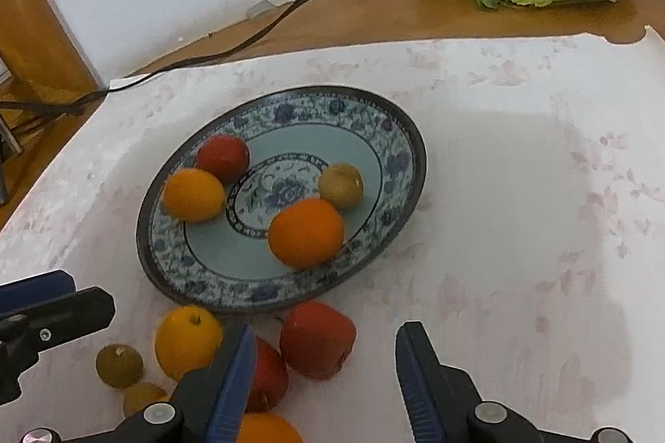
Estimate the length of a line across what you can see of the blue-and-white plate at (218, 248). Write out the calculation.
Real span ≈ 17.3 cm
Edges: (148, 278), (411, 120)
Span in pixels = √((411 - 148)² + (278 - 120)²) = 307 px
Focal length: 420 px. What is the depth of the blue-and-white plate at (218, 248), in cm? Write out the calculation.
Distance from the camera = focal length × real span / span in pixels = 420 × 17.3 / 307 = 23.7 cm
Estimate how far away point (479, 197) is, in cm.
21.3
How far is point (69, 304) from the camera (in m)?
0.152
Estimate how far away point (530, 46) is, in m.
0.291
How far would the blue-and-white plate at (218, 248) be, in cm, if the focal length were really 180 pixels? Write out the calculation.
Distance from the camera = focal length × real span / span in pixels = 180 × 17.3 / 307 = 10.1 cm
